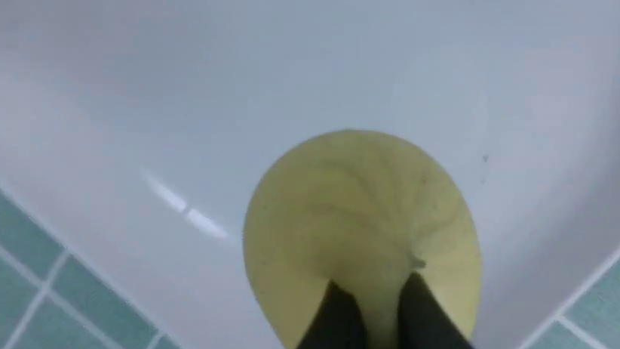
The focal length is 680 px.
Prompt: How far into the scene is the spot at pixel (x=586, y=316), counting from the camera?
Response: 0.238 m

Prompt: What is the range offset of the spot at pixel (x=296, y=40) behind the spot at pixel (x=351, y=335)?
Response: 0.151 m

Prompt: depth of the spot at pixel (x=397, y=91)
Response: 0.236 m

